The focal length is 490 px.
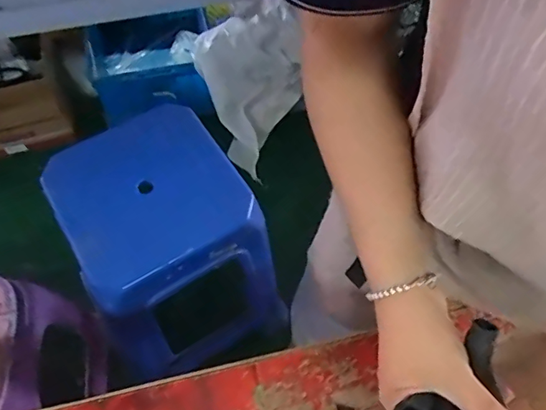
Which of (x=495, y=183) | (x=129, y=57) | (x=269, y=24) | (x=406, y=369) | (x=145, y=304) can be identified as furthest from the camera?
(x=129, y=57)

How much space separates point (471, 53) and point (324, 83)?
13.7cm

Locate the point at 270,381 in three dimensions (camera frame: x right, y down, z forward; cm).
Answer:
(-0.3, 16.5, 46.2)

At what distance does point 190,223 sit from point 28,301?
341 mm

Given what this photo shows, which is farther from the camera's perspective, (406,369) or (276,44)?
(276,44)

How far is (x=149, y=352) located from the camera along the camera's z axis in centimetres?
98.3

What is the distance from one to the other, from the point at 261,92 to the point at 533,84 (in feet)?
4.20

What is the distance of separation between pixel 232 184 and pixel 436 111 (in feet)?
1.82

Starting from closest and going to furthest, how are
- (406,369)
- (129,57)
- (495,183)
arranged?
(495,183) < (406,369) < (129,57)

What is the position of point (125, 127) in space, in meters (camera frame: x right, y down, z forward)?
(-0.262, -0.138, 0.860)

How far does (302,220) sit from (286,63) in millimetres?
589

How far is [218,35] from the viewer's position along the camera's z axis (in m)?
1.41

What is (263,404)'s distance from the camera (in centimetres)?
45.1

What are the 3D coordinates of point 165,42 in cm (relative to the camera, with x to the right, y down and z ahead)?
(-39.4, -59.5, 177.9)

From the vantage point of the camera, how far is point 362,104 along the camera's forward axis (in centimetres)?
35.5

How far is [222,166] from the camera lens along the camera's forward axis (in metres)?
0.84

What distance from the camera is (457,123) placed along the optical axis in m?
0.28

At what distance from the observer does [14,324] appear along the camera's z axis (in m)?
0.79

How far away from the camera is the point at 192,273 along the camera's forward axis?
31.91 inches

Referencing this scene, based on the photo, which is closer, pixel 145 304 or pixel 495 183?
pixel 495 183

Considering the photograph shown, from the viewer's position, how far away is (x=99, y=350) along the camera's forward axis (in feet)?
3.95

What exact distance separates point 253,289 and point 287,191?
9.94 inches

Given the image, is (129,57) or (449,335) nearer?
(449,335)
